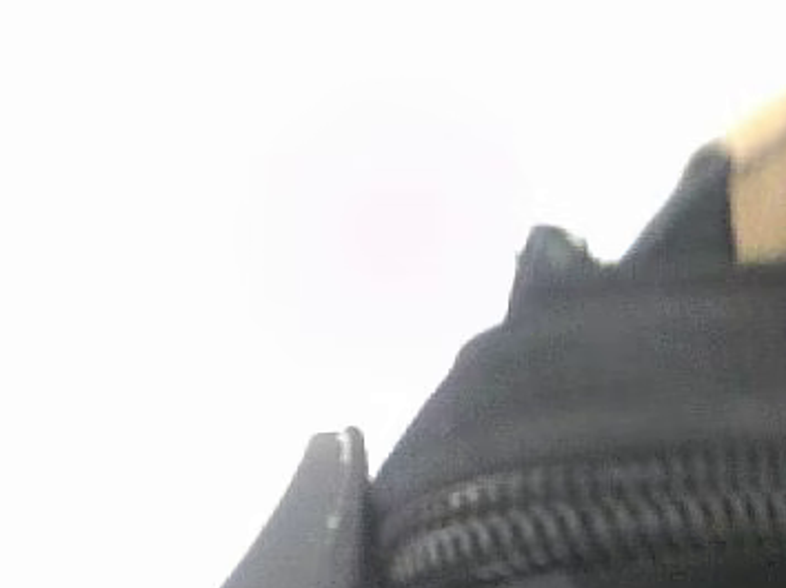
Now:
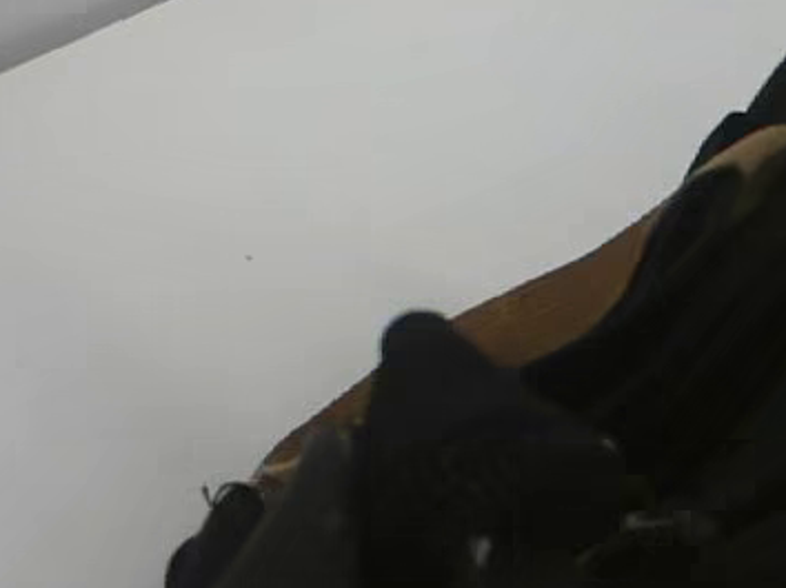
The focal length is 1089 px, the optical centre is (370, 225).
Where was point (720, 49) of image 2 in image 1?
out of view
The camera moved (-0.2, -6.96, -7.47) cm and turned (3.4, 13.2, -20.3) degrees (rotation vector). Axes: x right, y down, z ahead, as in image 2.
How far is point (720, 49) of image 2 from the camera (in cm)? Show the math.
Same point in image 1: out of view, so can't triangulate
Estimated depth ≈ 68.6 cm
